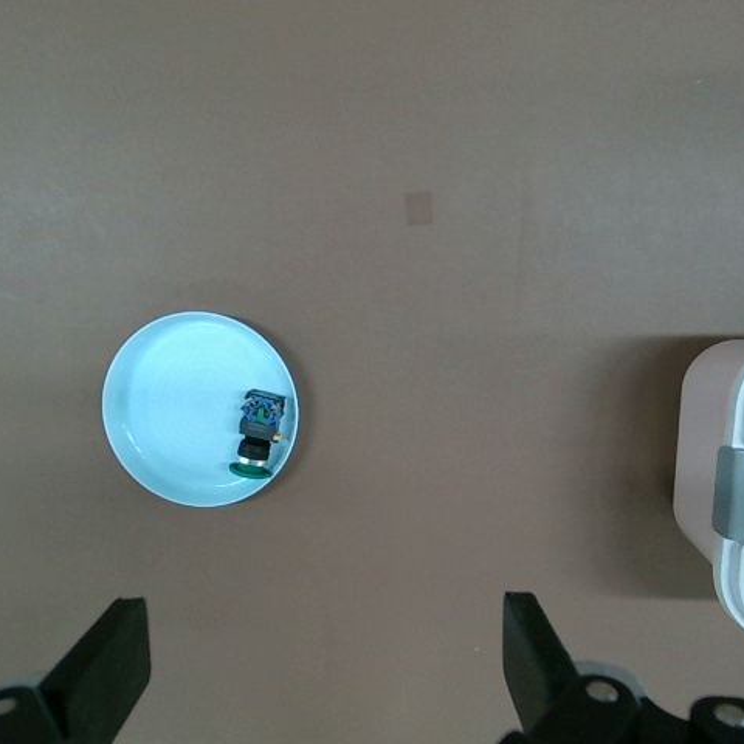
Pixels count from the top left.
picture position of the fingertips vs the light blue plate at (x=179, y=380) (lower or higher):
lower
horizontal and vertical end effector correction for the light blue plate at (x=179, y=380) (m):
left by 0.17; up by 0.03
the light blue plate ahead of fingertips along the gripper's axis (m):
0.41
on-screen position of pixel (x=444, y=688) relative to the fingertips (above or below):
below
